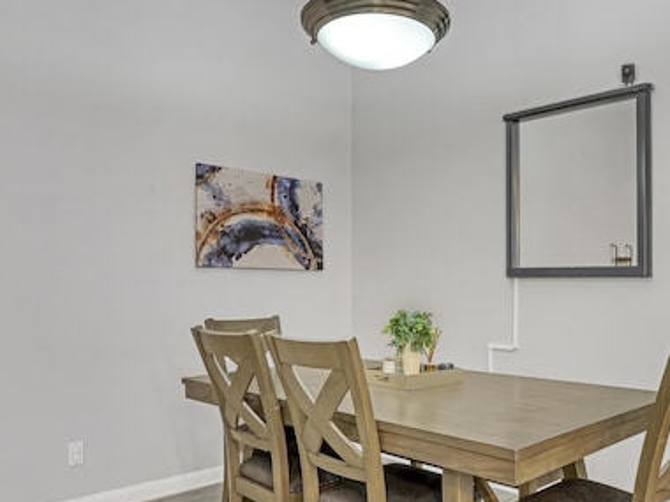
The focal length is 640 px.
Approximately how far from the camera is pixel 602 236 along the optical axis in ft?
9.78

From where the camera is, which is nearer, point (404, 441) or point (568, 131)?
point (404, 441)

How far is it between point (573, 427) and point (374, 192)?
2828 millimetres

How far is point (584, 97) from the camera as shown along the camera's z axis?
307 cm

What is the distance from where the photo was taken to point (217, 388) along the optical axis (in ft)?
7.78

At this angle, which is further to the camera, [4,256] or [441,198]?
[441,198]

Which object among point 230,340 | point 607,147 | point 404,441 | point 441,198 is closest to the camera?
point 404,441

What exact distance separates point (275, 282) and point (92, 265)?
1.09 m

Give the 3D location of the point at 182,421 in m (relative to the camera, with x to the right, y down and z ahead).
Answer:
(-0.83, 0.95, 3.61)

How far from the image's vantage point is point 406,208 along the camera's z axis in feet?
13.3

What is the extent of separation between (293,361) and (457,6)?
8.98ft

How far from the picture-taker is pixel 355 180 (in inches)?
175

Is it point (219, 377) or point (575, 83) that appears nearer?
point (219, 377)

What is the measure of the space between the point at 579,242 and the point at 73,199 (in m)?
2.47

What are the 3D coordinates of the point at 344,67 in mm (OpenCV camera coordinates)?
(81, -1237, 4457)

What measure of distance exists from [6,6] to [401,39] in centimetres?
196

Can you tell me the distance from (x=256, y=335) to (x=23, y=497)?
1.75m

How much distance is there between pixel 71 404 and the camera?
3.24 metres

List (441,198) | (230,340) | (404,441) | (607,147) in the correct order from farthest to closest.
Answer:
(441,198) → (607,147) → (230,340) → (404,441)

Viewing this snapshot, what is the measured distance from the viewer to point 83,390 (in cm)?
328

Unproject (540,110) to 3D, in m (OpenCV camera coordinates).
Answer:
(1.07, -0.73, 3.26)

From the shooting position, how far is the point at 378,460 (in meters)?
1.76

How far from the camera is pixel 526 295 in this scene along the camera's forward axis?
331cm
